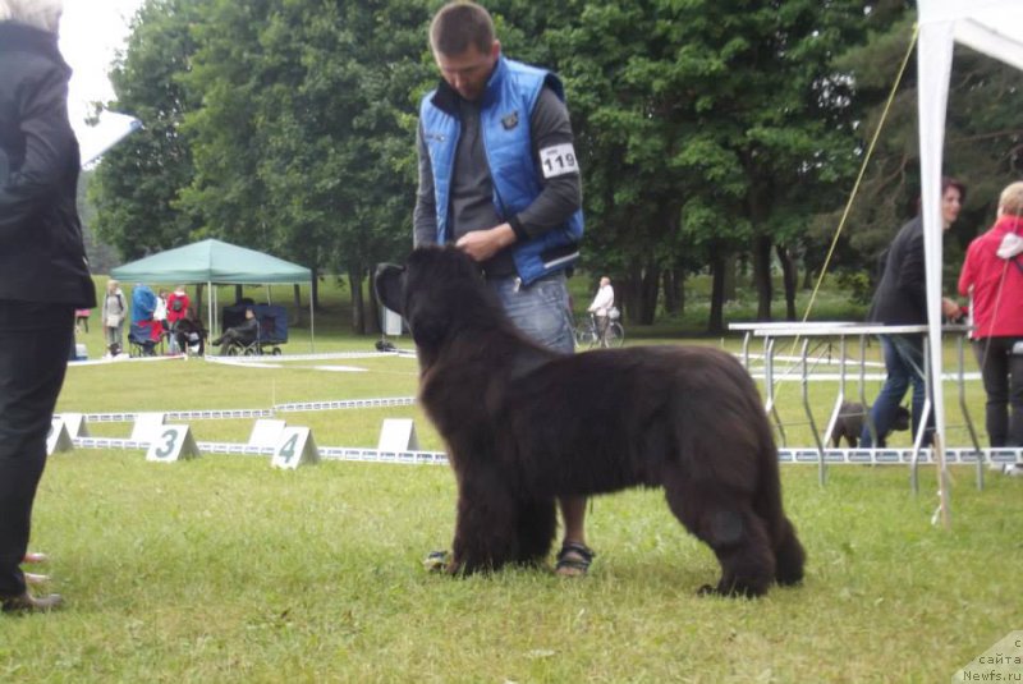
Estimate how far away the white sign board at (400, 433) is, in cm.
846.9
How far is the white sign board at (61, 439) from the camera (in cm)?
922.7
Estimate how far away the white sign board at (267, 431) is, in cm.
881.2
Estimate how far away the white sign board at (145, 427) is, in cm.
946.1
